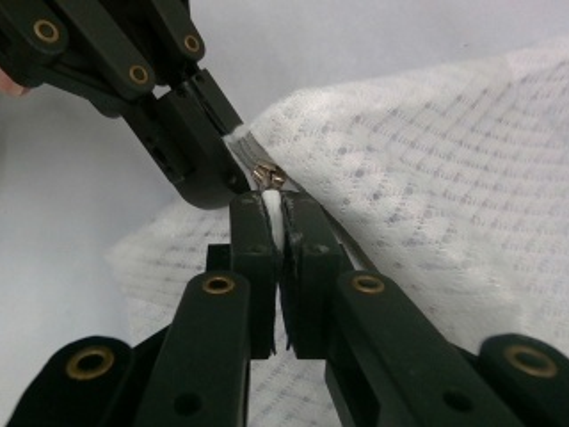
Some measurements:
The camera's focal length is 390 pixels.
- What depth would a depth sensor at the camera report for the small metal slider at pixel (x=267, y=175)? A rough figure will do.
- around 98 mm
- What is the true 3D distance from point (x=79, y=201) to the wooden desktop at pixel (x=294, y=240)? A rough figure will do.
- not in view
